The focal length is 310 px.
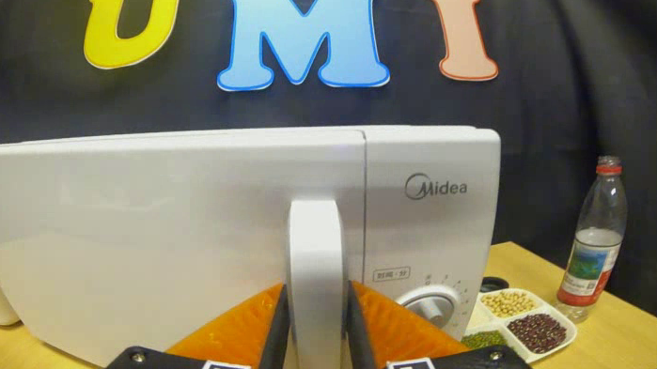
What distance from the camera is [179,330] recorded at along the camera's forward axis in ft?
0.46

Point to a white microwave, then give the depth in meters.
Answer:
(132, 237), 0.126 meters

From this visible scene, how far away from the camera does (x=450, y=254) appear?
13.8 cm

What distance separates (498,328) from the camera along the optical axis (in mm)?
245

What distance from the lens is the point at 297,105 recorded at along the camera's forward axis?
21.22 inches

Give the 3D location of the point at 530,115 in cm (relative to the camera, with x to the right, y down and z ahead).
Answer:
(46.1, -17.1, 57.4)

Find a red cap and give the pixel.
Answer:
[609, 170]

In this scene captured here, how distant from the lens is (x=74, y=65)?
46.5 cm

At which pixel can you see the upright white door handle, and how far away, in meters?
[315, 237], 0.111 meters

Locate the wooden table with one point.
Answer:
(633, 353)

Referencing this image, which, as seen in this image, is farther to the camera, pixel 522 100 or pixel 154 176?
pixel 522 100

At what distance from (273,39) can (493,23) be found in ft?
1.70

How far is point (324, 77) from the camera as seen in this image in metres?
0.54

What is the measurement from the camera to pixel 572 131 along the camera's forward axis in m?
0.54

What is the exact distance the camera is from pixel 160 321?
138 mm

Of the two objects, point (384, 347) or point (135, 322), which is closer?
point (384, 347)

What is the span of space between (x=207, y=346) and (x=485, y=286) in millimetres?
360

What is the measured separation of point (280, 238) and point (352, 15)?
1.891ft

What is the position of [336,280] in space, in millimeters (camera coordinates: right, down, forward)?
(3, 41, 109)

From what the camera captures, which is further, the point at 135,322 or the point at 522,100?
the point at 522,100

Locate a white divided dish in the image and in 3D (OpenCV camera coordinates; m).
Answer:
(523, 321), at (0.203, 0.168, 0.244)

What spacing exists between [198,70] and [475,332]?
2.061ft
